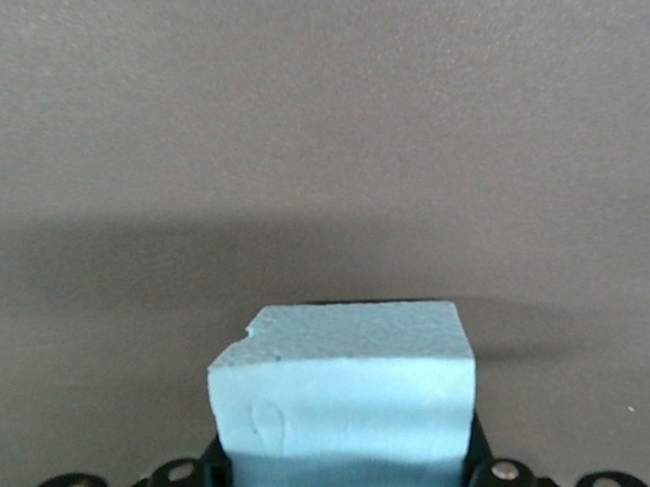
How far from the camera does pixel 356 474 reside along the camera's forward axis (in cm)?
12.3

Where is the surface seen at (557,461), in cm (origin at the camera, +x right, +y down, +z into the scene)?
(8.2, 7.7, 19.0)

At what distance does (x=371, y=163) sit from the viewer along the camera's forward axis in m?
0.172

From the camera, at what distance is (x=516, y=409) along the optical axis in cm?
18.7

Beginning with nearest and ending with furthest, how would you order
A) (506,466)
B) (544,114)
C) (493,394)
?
(506,466)
(544,114)
(493,394)

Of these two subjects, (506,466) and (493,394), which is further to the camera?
(493,394)

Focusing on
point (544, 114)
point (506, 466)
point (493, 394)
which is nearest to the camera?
point (506, 466)

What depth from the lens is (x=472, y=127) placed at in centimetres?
16.7

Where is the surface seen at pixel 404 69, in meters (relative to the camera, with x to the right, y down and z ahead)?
(0.024, -0.052, 0.164)

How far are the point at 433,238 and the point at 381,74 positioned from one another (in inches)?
2.10

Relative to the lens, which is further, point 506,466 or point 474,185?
point 474,185

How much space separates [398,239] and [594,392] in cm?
8.7

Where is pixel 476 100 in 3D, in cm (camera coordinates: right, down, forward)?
(4.6, -4.4, 16.5)

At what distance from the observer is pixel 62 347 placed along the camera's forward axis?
19.5cm

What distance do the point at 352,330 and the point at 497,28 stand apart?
9.8 cm

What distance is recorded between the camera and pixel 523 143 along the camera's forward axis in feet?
0.545

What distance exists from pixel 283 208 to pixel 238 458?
0.079 meters

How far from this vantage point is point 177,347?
0.192 m

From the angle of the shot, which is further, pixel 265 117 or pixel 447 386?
pixel 265 117

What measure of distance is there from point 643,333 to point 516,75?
0.314ft

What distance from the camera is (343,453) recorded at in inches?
4.82

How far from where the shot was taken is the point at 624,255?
0.563 ft

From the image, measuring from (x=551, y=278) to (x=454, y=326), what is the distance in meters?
0.050
